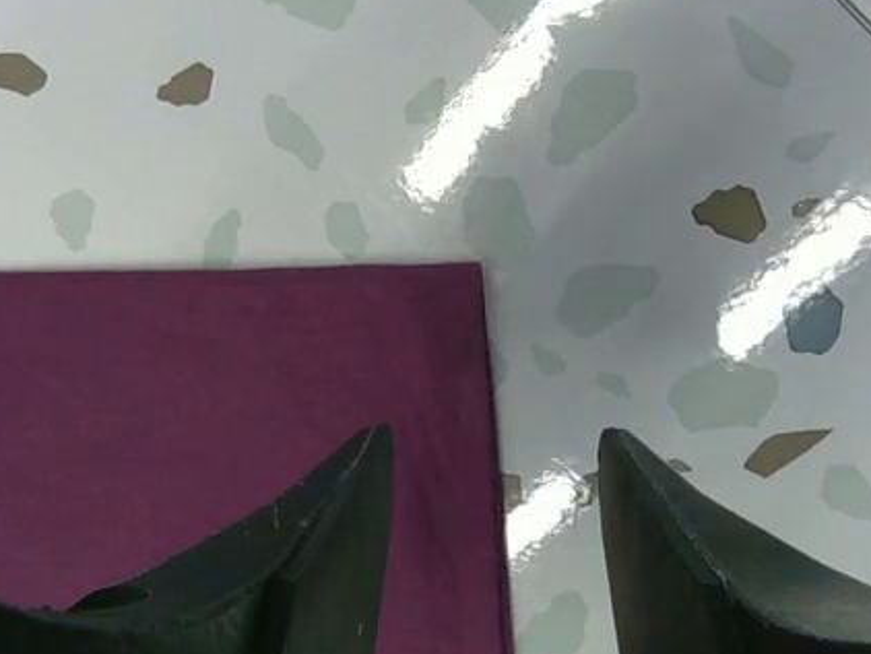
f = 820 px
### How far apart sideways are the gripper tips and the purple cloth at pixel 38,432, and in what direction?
left by 11.1 cm

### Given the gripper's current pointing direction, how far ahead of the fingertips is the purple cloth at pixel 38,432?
roughly 2.8 cm

